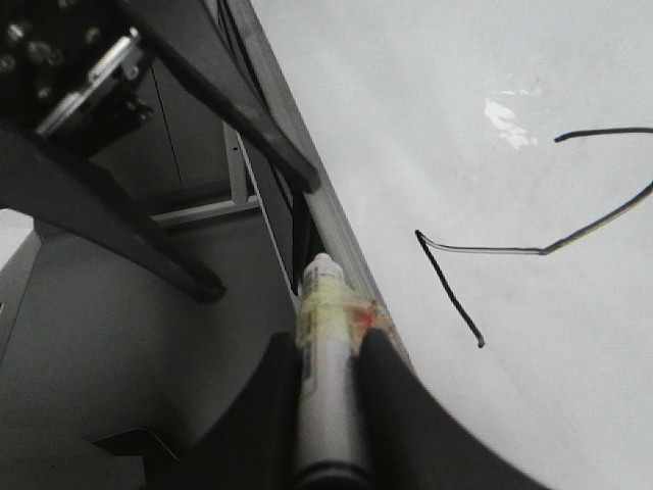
Question: Using depth, how far is the point at <296, 91> from the point at <123, 402> in millimetres? No need to be exact.
Answer: 953mm

Question: Work out which of the point at <320, 455> and the point at <210, 154> is closer to the camera.
Answer: the point at <320, 455>

Question: What's the depth to the point at <284, 361> in millimetres? No need to be exact.
Answer: 97mm

Question: Distance from camera: which is greater, the point at <115, 210> or the point at <123, 402>?
Answer: the point at <123, 402>

Question: What is the depth value of the point at <296, 91> in millimetres? No need to be exact.
Answer: 346mm

